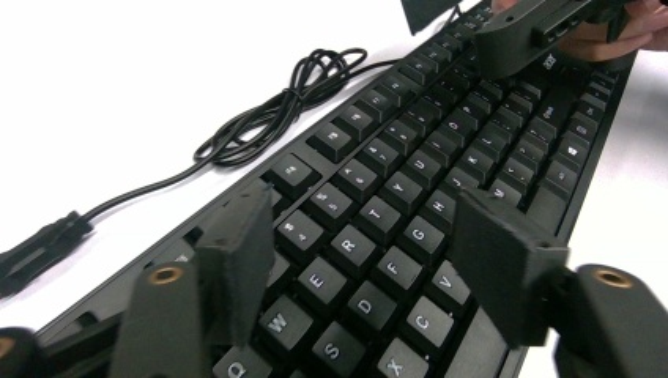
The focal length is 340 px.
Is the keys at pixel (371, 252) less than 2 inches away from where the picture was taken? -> no
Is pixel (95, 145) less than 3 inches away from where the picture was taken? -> no
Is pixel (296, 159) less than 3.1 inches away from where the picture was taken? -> no
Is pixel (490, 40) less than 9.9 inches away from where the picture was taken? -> yes
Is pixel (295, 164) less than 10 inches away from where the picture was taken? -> yes
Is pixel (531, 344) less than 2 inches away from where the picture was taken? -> no
